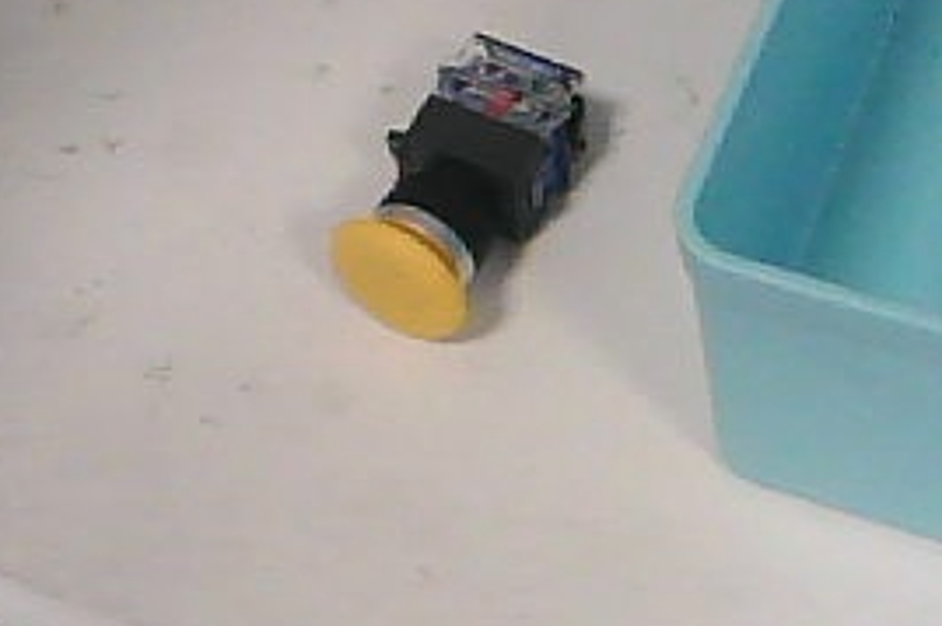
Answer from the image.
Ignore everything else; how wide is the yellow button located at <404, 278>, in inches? 1.5
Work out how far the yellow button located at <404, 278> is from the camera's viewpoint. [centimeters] 42.5
